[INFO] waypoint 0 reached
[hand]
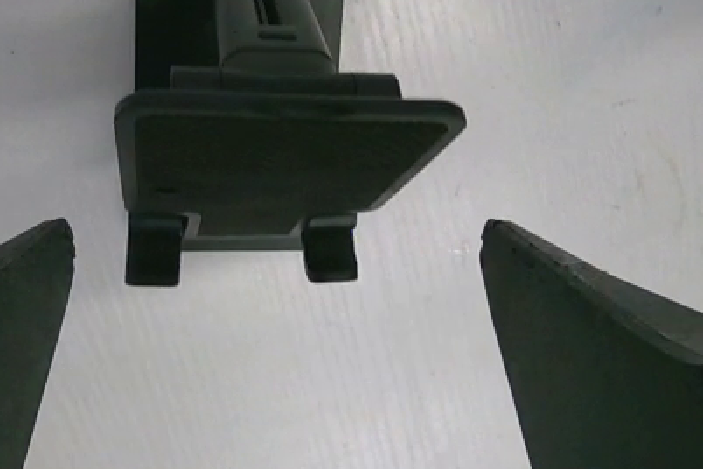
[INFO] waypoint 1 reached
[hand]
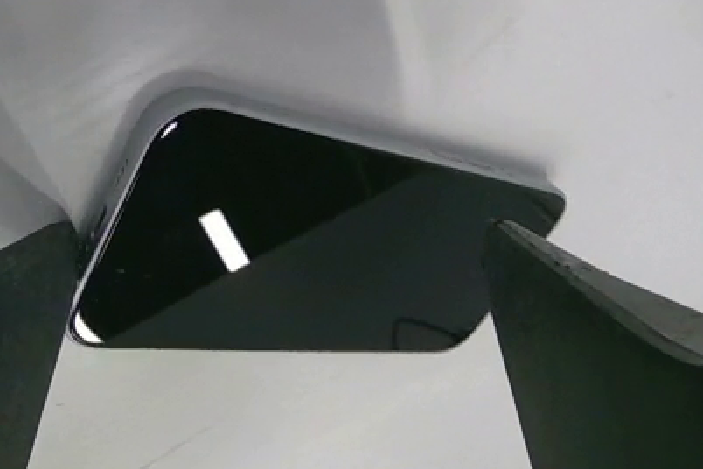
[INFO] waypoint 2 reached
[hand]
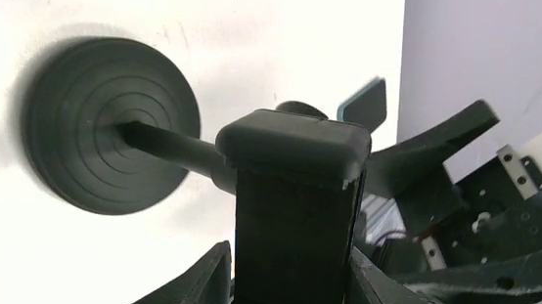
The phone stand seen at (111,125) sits 15.7 cm from the gripper's fingertips.
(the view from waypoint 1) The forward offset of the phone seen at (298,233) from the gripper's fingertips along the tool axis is 1.4 cm.
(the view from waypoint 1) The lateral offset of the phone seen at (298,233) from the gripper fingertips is 0.5 cm to the right.
